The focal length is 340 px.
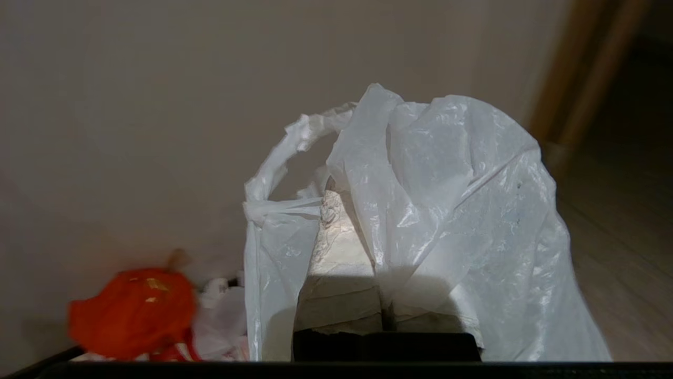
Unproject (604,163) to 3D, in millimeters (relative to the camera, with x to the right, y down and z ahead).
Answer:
(1112, -112, 1405)

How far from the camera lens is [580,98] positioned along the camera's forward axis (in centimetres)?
87.2

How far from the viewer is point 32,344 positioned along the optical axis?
0.871 m

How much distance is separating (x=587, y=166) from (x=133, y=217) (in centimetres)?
163.3

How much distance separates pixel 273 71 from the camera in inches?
27.64

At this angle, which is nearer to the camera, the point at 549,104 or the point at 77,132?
the point at 77,132

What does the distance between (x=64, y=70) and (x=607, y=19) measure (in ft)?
3.495

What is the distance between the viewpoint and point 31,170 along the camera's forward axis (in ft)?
2.040

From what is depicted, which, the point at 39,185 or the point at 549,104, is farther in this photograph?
the point at 549,104

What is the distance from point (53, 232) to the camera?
2.337 ft

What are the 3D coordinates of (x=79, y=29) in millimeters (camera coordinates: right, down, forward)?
(-405, -253, 530)

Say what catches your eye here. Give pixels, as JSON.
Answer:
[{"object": "trash bag", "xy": [452, 210]}]

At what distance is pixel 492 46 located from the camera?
33.97 inches

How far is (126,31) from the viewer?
557mm

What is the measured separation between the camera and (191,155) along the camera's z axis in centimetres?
73.7

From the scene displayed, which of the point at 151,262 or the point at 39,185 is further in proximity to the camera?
the point at 151,262

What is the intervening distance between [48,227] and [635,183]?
1858 mm

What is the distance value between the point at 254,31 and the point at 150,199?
1.413 ft
